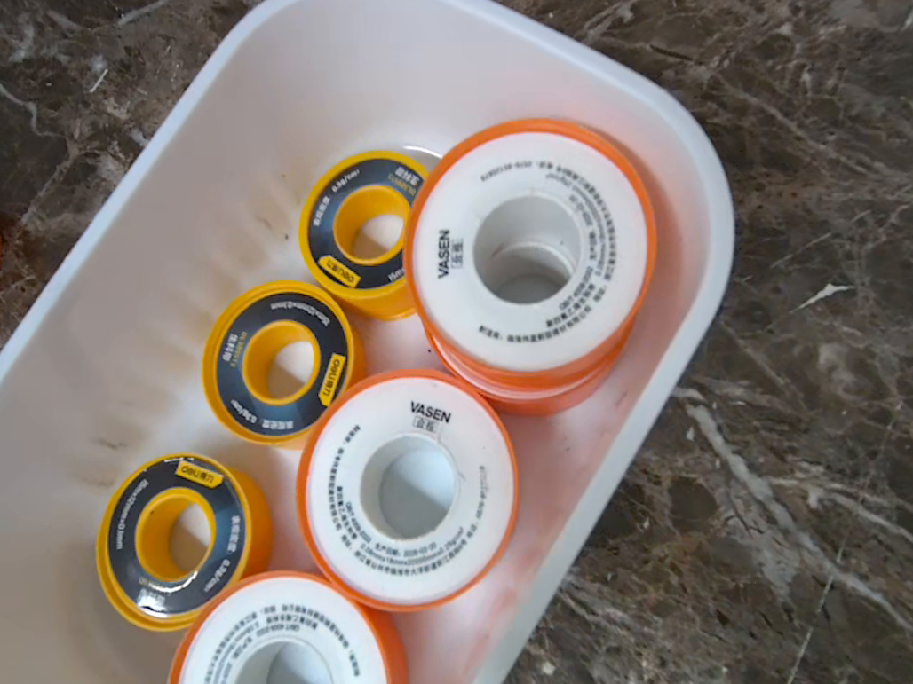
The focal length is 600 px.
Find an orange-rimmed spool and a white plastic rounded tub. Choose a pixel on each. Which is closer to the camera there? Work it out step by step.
Orange-rimmed spool: at (534, 216), depth ~ 17.9 cm
White plastic rounded tub: at (374, 58), depth ~ 20.3 cm
Compare the depths: 17.9 < 20.3
Closer to the camera: orange-rimmed spool
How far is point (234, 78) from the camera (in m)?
0.19
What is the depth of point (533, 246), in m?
0.19
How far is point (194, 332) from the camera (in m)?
0.23
